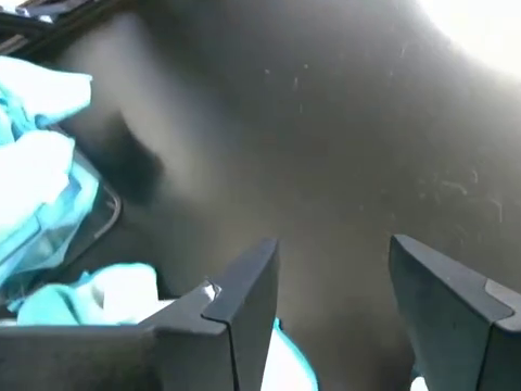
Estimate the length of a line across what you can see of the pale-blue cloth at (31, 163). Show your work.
Physical size ~ 19.3 cm
Endpoints: (31, 63), (31, 269)
Apparent size = 269 - 63 = 206 px
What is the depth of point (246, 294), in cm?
6.7
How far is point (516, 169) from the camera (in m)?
0.34
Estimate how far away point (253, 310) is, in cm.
7.2
